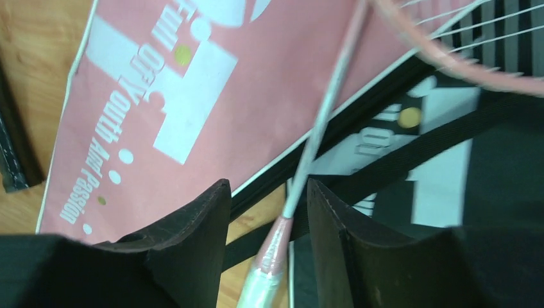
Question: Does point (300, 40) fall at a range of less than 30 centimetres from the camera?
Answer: yep

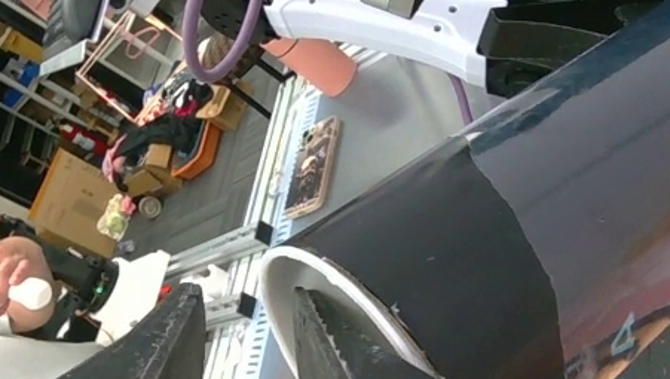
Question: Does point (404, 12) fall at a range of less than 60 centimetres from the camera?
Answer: yep

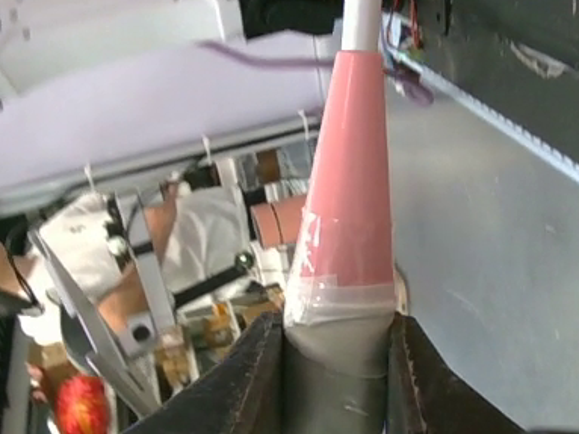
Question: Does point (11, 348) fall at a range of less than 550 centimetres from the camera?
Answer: yep

